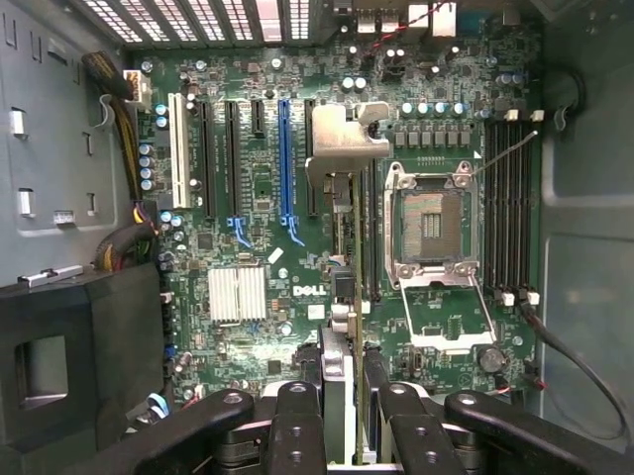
Looking at this photo, what's the depth of the surface at <71, 84>? Give it in inches.
About 9.1 inches

How far does the surface at <454, 25> sit from the surface at <268, 115>? Give it in inches.
About 5.9 inches

Report the point-to-point distance between the surface at <71, 84> and the surface at <581, 19>. Give it in inches.
About 12.8 inches

What is the depth value of the surface at <268, 115>? Give it in inches.
About 12.0 inches

